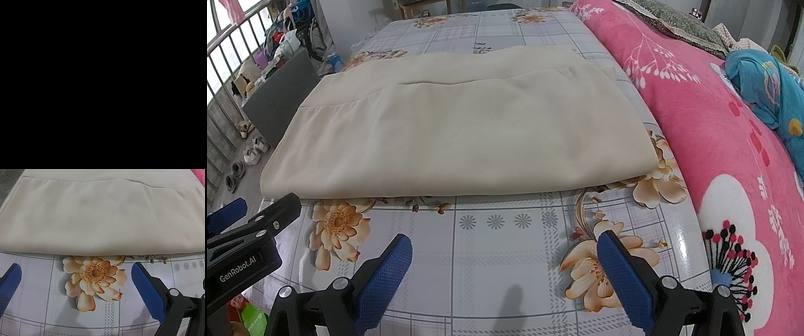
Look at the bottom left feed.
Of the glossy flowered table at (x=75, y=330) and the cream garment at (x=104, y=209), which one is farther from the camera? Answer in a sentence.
Depth comparison of the cream garment at (x=104, y=209) and the glossy flowered table at (x=75, y=330): the farther is the cream garment.
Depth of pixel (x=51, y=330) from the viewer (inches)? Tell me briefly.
Along the camera's viewing axis, pixel (x=51, y=330) is 6.2 in out.
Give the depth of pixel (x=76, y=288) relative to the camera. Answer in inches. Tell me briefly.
The distance from the camera to pixel (x=76, y=288) is 7.5 in.
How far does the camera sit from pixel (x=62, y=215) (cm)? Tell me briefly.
The z-distance from the camera to pixel (x=62, y=215) is 20.8 cm.
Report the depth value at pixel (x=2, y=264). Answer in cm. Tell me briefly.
Measured from the camera, pixel (x=2, y=264) is 18.1 cm away.
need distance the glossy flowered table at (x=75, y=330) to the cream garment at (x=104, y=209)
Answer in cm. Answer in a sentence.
The Euclidean distance from the glossy flowered table at (x=75, y=330) to the cream garment at (x=104, y=209) measures 18.7 cm.
